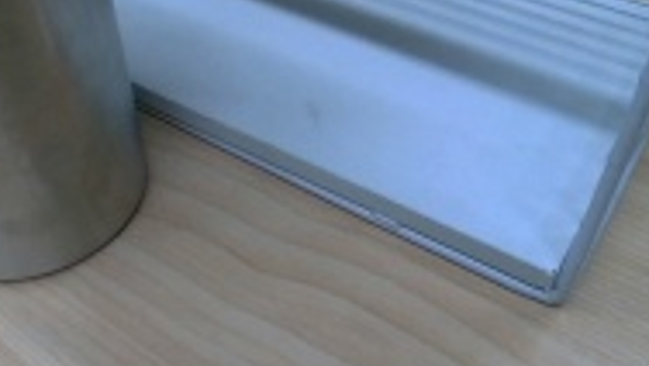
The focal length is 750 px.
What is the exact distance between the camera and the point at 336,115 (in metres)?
0.27

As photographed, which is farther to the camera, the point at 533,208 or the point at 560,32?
the point at 560,32

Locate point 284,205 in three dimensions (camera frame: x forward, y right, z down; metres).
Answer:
(0.263, -0.014, 0.008)

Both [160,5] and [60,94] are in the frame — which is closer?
[60,94]

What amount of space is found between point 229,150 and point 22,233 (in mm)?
84

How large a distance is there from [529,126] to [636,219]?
0.151 ft

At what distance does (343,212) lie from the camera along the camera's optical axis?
0.858 feet

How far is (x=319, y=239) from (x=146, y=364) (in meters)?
0.07

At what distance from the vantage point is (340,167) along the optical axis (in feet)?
0.84

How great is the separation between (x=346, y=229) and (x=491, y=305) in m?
0.05

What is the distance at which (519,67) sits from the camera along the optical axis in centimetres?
29.2

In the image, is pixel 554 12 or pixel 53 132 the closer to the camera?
pixel 53 132

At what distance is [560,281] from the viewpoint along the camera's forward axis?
0.23 metres

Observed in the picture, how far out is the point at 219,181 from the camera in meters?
0.27

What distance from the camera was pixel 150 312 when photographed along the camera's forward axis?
232mm

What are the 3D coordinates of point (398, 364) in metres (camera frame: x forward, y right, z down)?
(0.224, 0.021, 0.053)

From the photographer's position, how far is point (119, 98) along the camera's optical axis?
0.23 metres

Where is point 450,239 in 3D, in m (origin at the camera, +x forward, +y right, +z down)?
(0.244, 0.039, 0.018)

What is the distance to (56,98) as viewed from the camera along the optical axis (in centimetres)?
20.0

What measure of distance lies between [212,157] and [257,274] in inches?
2.18

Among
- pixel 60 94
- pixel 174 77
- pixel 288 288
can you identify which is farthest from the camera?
pixel 174 77

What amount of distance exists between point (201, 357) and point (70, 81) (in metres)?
0.09

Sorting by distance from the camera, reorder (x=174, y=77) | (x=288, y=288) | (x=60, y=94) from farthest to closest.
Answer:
(x=174, y=77) > (x=288, y=288) > (x=60, y=94)
